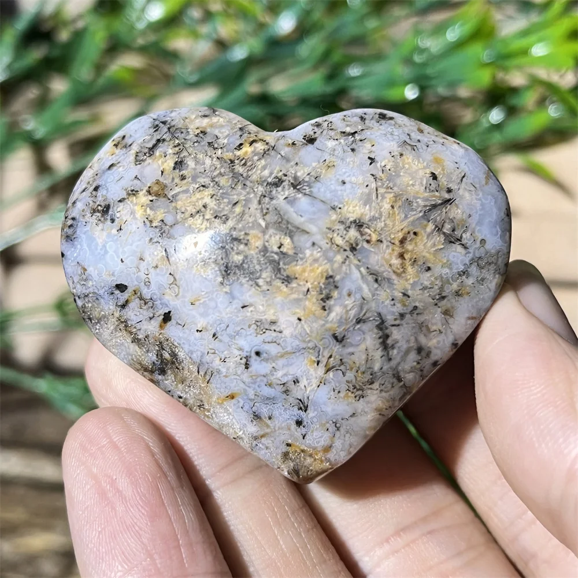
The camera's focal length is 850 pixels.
Side to side, the width of the heart-shaped stone seen at column 287, row 267 is about 5.8 centimeters.
Looking through the camera, the heart-shaped stone seen at column 287, row 267 is about 11.2 centimeters away.
